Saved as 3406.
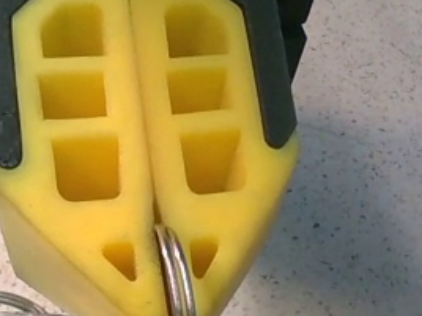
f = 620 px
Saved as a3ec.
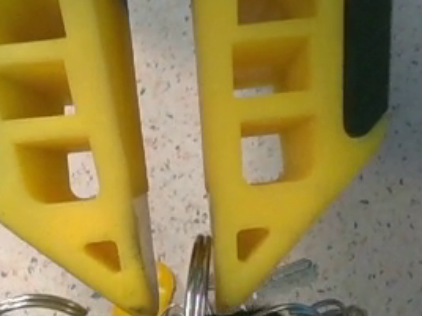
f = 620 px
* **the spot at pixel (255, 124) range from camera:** 3.5in.
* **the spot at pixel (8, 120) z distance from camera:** 3.4in.
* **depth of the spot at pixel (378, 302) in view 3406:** 12.5in.
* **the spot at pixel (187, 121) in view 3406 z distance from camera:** 4.0in.
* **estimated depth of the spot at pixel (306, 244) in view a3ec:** 11.3in.
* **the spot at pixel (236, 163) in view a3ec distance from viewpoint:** 3.5in.
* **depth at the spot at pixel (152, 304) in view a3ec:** 3.9in.
